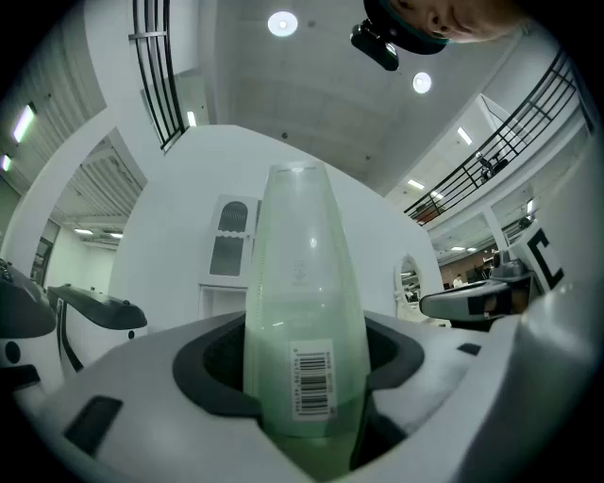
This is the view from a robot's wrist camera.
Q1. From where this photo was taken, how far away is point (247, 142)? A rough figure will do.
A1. Around 169 cm.

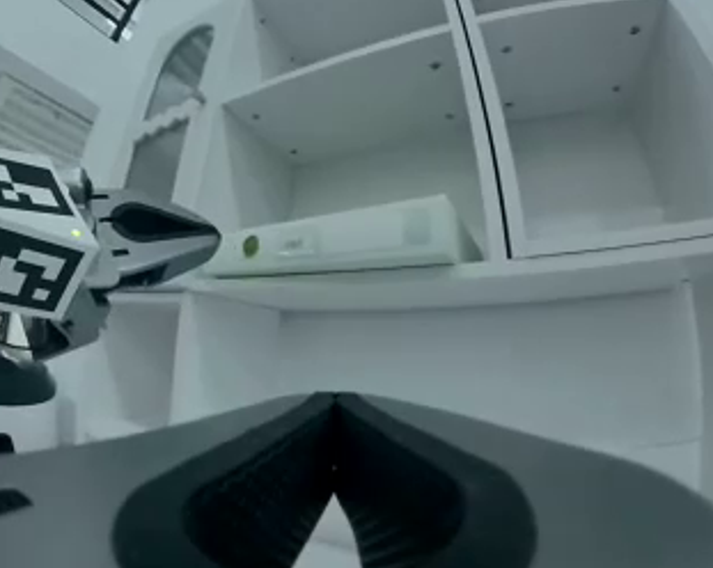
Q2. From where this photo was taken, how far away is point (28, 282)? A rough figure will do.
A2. Around 15 cm.

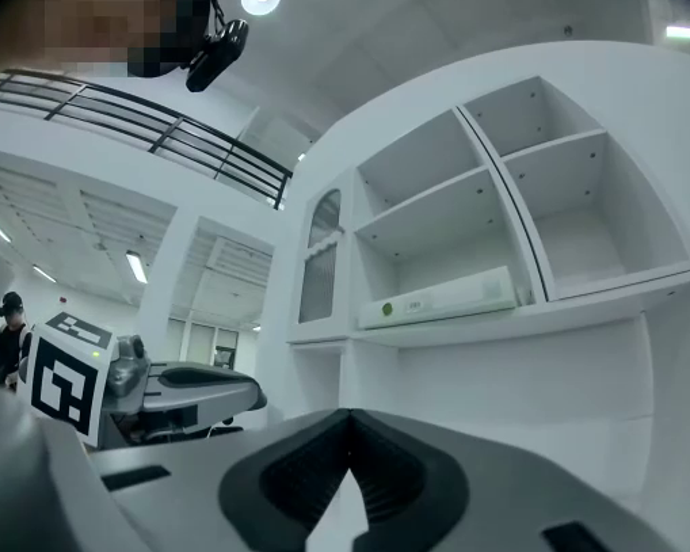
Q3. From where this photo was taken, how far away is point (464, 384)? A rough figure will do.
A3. Around 45 cm.

